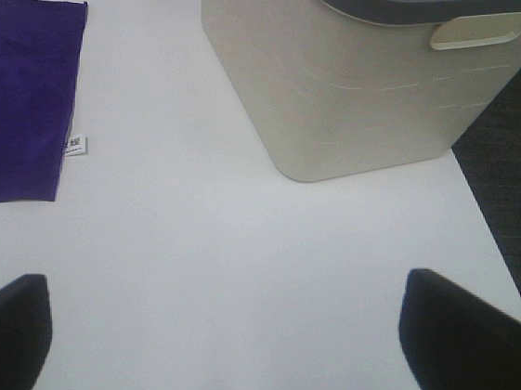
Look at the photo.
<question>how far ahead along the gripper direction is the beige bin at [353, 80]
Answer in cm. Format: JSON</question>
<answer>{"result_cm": 24.7}</answer>
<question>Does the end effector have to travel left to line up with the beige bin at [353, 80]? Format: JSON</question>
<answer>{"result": false}</answer>
